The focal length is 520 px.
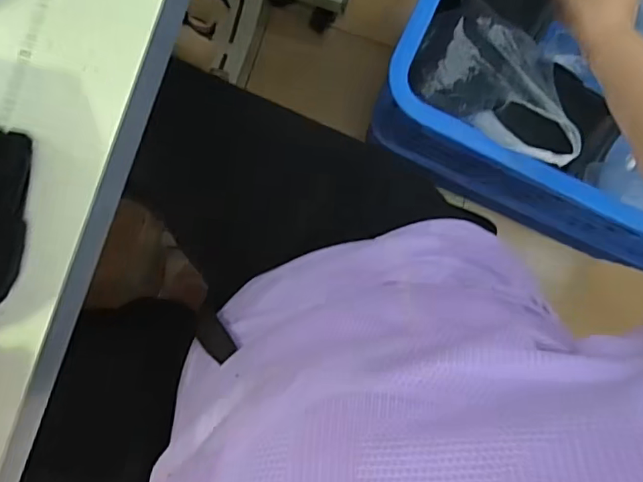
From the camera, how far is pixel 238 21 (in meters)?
0.983

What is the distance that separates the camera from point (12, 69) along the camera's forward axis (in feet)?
1.026

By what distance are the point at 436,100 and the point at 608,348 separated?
386mm

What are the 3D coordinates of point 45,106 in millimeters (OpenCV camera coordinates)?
(-162, -81, 315)

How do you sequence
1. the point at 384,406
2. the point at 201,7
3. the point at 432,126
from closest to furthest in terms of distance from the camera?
the point at 384,406, the point at 432,126, the point at 201,7

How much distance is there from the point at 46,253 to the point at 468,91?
40.8 cm

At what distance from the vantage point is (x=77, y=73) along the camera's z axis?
0.312 m

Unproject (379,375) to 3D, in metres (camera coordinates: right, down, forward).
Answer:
(0.021, 0.046, 0.182)

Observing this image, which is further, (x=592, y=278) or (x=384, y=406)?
(x=592, y=278)

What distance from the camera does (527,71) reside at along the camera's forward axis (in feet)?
1.659

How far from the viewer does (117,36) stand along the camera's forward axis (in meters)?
0.306

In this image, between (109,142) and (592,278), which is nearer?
(109,142)

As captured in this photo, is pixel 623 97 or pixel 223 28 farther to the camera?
pixel 223 28

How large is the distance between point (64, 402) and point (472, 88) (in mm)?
766

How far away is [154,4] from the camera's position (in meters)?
0.304

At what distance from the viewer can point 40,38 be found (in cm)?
31.1

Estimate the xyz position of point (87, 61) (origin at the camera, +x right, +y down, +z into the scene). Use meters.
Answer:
(-0.137, -0.107, 0.311)

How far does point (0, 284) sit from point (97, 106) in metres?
0.117

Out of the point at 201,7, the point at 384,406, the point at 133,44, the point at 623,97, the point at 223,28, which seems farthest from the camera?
the point at 223,28

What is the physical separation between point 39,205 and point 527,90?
433 millimetres

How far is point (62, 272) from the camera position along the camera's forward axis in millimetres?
323

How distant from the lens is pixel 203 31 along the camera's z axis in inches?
22.24

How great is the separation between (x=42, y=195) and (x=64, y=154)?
0.090 ft
